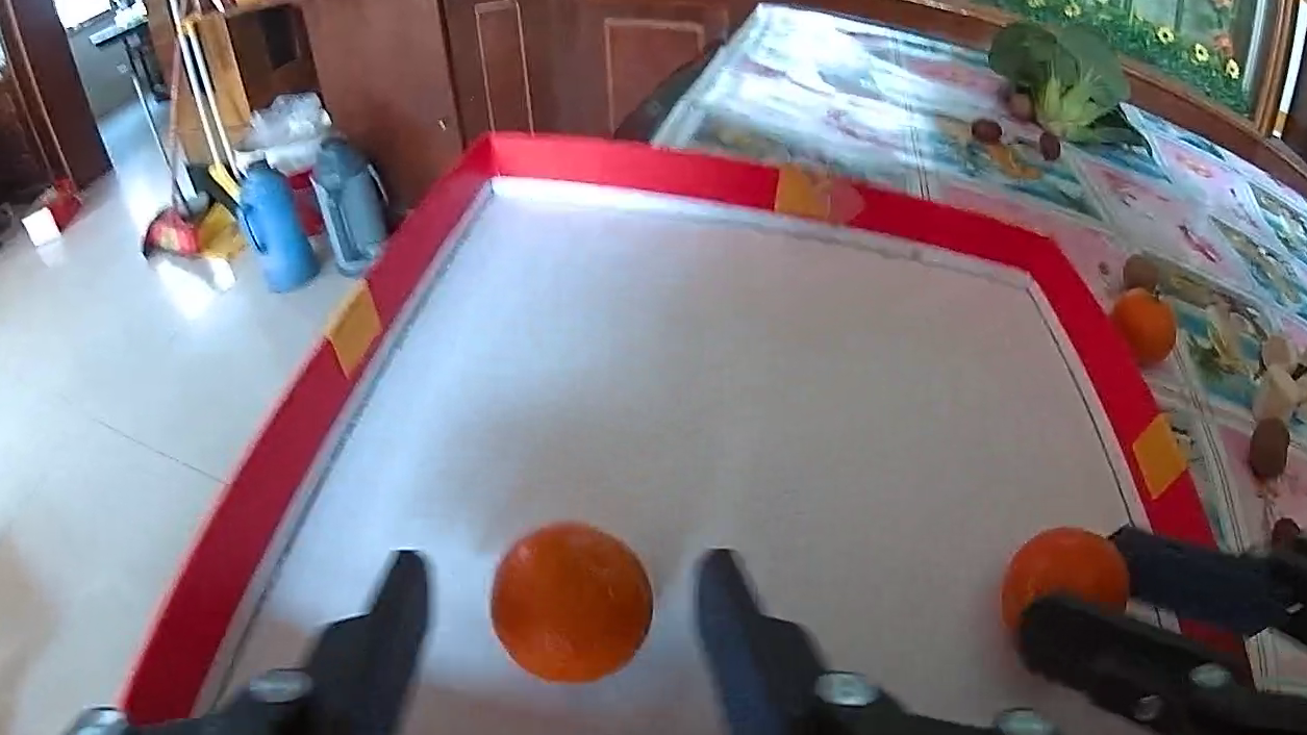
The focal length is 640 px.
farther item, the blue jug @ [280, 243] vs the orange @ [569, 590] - the blue jug
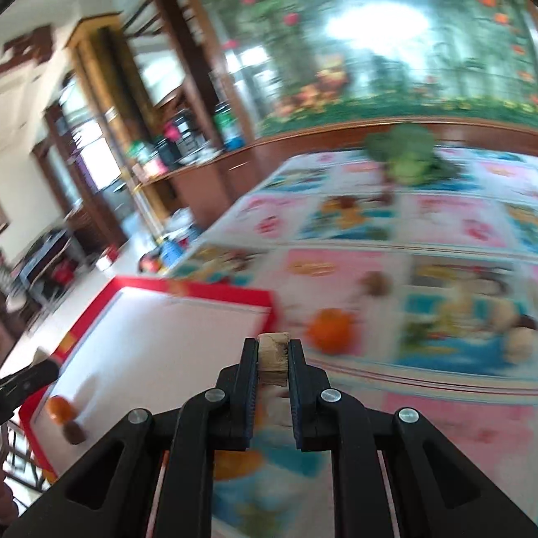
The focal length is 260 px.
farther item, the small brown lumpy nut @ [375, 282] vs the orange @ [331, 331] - the small brown lumpy nut
